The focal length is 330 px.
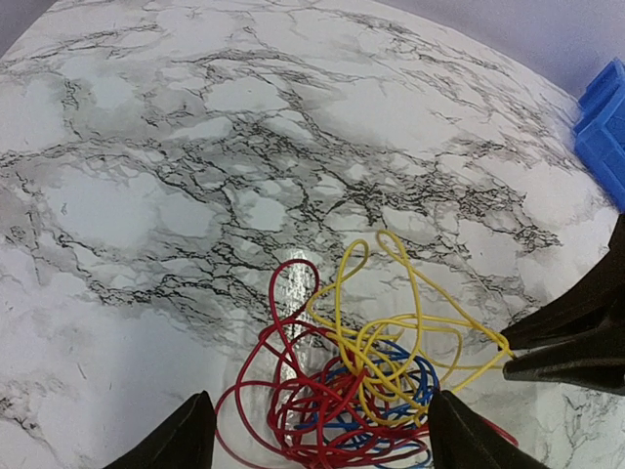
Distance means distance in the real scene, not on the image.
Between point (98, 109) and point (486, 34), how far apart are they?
1.674 ft

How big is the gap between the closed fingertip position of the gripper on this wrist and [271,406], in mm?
59

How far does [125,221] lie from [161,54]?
0.505 feet

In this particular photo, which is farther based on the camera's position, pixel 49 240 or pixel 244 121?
pixel 244 121

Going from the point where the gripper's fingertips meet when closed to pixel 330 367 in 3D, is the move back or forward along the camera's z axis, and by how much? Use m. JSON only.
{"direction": "forward", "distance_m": 0.059}

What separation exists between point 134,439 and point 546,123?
490mm

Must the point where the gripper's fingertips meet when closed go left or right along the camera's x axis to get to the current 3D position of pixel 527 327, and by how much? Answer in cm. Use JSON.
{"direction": "right", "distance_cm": 8.5}

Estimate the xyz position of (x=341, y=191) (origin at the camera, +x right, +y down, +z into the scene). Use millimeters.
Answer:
(14, -30, 201)

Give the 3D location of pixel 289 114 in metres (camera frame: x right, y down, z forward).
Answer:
(-0.020, -0.088, 0.218)

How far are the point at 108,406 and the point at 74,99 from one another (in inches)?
8.26

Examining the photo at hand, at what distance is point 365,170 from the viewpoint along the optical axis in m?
0.21

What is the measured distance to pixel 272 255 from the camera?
173mm

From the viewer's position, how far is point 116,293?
0.472 ft

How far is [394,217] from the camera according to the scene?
20.3 cm

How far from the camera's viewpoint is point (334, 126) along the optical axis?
0.22 meters

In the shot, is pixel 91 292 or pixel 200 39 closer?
pixel 91 292

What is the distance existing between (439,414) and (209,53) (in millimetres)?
279

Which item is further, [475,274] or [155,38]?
[155,38]

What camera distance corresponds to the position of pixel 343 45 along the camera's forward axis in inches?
10.77

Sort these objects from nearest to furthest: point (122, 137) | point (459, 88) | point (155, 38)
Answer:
point (122, 137) → point (155, 38) → point (459, 88)

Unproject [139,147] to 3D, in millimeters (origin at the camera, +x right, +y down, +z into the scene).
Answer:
(-112, -59, 180)

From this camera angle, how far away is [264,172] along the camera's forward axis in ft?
0.63

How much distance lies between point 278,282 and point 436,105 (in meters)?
0.22

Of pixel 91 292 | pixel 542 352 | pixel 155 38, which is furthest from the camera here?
pixel 155 38

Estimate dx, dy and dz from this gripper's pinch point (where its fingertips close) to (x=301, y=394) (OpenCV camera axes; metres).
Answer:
(-0.009, 0.019, 0.052)

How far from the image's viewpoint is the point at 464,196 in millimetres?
228

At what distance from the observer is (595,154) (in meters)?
0.29
